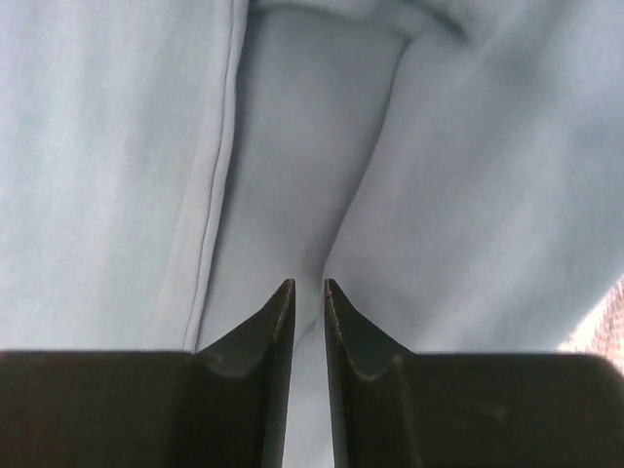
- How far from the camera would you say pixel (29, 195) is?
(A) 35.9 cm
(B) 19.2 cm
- (B)
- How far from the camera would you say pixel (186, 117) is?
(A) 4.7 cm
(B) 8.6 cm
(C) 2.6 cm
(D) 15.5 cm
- (D)
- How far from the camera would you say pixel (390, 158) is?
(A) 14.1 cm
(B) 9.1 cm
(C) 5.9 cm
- (A)
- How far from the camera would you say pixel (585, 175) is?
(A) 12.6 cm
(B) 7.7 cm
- (A)
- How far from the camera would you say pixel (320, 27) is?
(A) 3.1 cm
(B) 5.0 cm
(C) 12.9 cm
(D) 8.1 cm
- (C)
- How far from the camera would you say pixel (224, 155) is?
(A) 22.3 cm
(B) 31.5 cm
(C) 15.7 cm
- (C)
